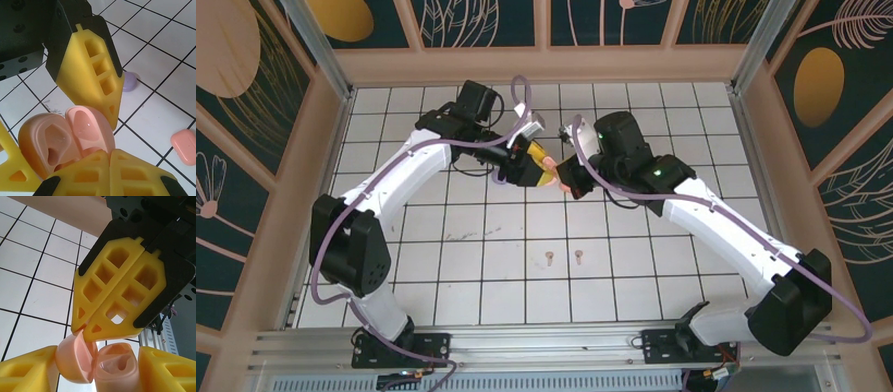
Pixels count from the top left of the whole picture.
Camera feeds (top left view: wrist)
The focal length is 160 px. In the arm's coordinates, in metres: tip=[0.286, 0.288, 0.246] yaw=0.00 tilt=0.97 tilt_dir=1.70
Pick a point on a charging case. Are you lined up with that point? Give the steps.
Charging case: pixel (57, 139)
Going straight down, the gripper lands at: (133, 177)
Gap right in the image ~ -0.024 m
Gap up in the image ~ 0.008 m
Image right, in the arm's axes = (cos(yaw), sin(yaw)) = (cos(0.00), sin(0.00)) = (1.000, 0.000)
Image up, in the arm's axes = (-sin(yaw), cos(yaw)) = (0.000, 1.000)
Move = gap right * image right + gap up * image up = -0.024 * (1.000, 0.000) + 0.008 * (0.000, 1.000) = (-0.024, 0.008) m
Target = tip + move = (0.286, 0.288) + (-0.024, 0.008) = (0.262, 0.296) m
Distance to move = sqrt((-0.024)**2 + 0.008**2) = 0.025 m
Lined up (within 0.02 m)? 0.025 >= 0.02, so no
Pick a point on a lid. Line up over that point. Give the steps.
Lid: pixel (87, 126)
Going straight down, the gripper lands at: (133, 177)
Gap right in the image ~ -0.008 m
Gap up in the image ~ 0.014 m
Image right, in the arm's axes = (cos(yaw), sin(yaw)) = (cos(0.00), sin(0.00)) = (1.000, 0.000)
Image up, in the arm's axes = (-sin(yaw), cos(yaw)) = (0.000, 1.000)
Move = gap right * image right + gap up * image up = -0.008 * (1.000, 0.000) + 0.014 * (0.000, 1.000) = (-0.008, 0.014) m
Target = tip + move = (0.286, 0.288) + (-0.008, 0.014) = (0.278, 0.302) m
Distance to move = sqrt((-0.008)**2 + 0.014**2) = 0.016 m
Lined up before the move (within 0.02 m)? 0.016 < 0.02, so yes
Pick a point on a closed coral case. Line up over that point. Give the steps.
Closed coral case: pixel (188, 147)
Going straight down, the gripper lands at: (133, 177)
Gap right in the image ~ 0.099 m
Gap up in the image ~ 0.044 m
Image right, in the arm's axes = (cos(yaw), sin(yaw)) = (cos(0.00), sin(0.00)) = (1.000, 0.000)
Image up, in the arm's axes = (-sin(yaw), cos(yaw)) = (0.000, 1.000)
Move = gap right * image right + gap up * image up = 0.099 * (1.000, 0.000) + 0.044 * (0.000, 1.000) = (0.099, 0.044) m
Target = tip + move = (0.286, 0.288) + (0.099, 0.044) = (0.385, 0.332) m
Distance to move = sqrt(0.099**2 + 0.044**2) = 0.108 m
Lined up before the move (within 0.02 m)? 0.108 >= 0.02, so no
